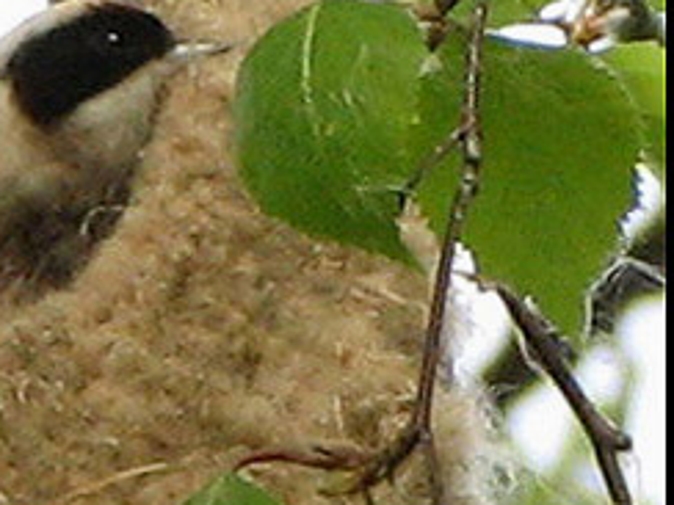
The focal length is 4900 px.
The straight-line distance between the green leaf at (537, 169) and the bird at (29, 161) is 20.1 centimetres.
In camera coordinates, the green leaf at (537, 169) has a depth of 44.5 centimetres.
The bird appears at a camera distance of 64.1 centimetres.
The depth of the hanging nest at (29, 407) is 52.5 centimetres.
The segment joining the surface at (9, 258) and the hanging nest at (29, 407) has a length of 11.1 centimetres.
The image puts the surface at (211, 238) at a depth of 53.9 centimetres.
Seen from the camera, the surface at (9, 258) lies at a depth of 63.5 centimetres.
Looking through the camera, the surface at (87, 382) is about 52.7 centimetres away.
